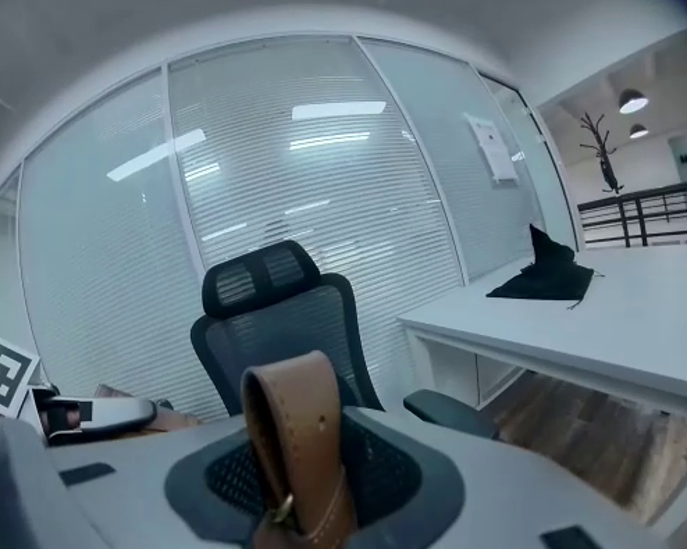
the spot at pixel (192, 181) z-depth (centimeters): 68
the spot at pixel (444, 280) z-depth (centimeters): 98
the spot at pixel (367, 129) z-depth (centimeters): 93
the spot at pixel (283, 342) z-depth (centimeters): 60
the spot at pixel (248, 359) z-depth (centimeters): 57
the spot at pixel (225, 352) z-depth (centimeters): 56
